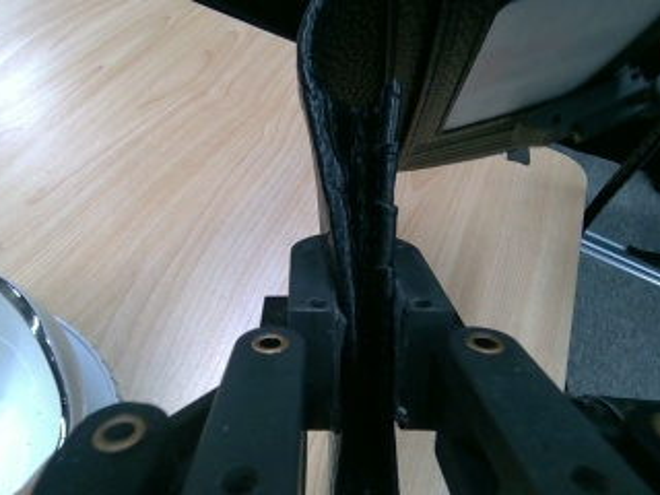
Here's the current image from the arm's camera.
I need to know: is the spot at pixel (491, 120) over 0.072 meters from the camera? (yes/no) yes
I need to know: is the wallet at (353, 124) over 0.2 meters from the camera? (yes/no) no
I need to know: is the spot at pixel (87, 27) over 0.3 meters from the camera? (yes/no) yes
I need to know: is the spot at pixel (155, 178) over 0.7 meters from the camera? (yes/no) no
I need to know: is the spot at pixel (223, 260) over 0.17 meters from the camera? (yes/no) yes
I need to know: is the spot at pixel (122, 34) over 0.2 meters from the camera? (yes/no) yes
